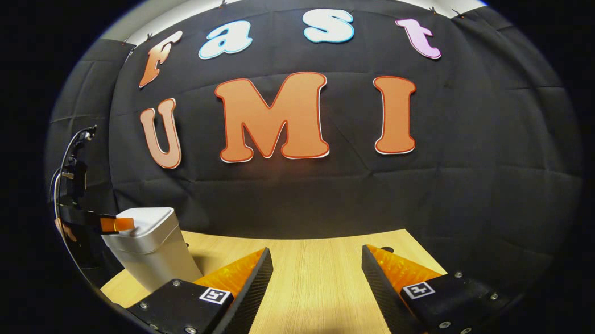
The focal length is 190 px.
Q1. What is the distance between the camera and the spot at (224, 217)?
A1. 25.5 inches

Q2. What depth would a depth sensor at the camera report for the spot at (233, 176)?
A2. 23.4 inches

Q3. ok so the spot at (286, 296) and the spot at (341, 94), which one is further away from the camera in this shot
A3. the spot at (341, 94)

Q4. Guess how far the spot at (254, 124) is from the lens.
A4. 21.5 inches

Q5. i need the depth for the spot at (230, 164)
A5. 23.0 inches

